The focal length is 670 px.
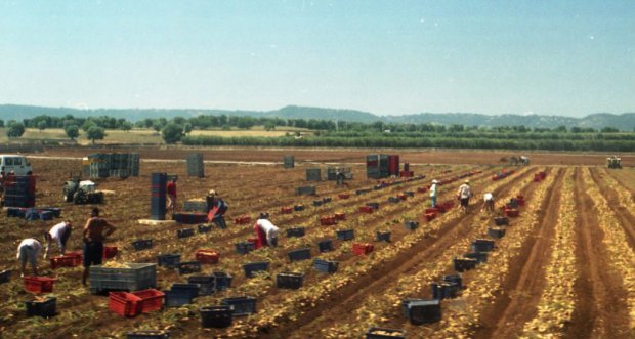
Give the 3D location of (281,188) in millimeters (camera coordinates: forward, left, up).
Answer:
(50562, 2756, -1475)

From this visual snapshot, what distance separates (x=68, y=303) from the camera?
1617 centimetres

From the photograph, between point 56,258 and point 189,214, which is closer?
point 56,258

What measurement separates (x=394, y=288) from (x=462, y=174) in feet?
177

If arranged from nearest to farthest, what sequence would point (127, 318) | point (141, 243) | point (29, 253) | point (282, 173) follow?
point (127, 318), point (29, 253), point (141, 243), point (282, 173)

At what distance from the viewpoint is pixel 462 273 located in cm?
2067

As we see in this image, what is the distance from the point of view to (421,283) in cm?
1914

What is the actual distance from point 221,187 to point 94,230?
33404mm

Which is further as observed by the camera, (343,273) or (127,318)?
(343,273)

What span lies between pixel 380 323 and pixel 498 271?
7.23m

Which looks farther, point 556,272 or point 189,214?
point 189,214

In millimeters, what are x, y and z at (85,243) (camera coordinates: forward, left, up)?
(18016, 6266, -1992)

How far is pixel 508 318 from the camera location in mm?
15570

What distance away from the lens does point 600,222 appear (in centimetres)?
3244

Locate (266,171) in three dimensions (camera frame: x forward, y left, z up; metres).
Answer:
(71.75, 5.45, -0.22)

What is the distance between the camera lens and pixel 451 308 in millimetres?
16359

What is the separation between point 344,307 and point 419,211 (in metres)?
20.5

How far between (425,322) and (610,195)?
37.8 m

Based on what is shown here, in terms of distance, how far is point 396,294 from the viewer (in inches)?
696

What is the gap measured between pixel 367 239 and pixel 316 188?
24589mm

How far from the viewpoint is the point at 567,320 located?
15.2 m

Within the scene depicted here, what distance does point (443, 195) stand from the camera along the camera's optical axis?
156ft

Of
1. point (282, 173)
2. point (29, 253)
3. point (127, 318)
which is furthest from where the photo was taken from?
point (282, 173)
